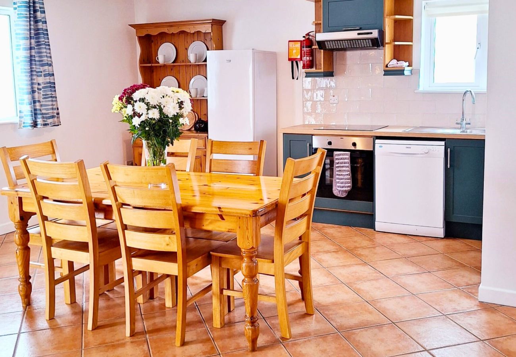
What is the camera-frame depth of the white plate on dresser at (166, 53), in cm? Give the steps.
Edges: (166, 42), (166, 63)
Physical span across the view ≈ 25.9 cm
Apparent span = 63 - 42 = 21 px
Focal length ≈ 540 px
Depth = focal length × physical span / apparent span = 540 × 25.9 / 21 = 666.0 cm
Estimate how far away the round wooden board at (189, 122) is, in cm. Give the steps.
Edges: (194, 111), (184, 130)
Physical span across the view ≈ 24.8 cm
Apparent span = √((194 - 184)² + (130 - 111)²) = 21 px
Depth = focal length × physical span / apparent span = 540 × 24.8 / 21 = 637.7 cm
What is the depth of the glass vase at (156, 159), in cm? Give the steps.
Edges: (147, 141), (147, 166)
Physical span across the view ≈ 14.7 cm
Apparent span = 166 - 141 = 25 px
Depth = focal length × physical span / apparent span = 540 × 14.7 / 25 = 317.5 cm
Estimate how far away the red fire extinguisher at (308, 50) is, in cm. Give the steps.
Edges: (307, 32), (307, 69)
Physical span across the view ≈ 37.0 cm
Apparent span = 69 - 32 = 37 px
Depth = focal length × physical span / apparent span = 540 × 37.0 / 37 = 540.0 cm
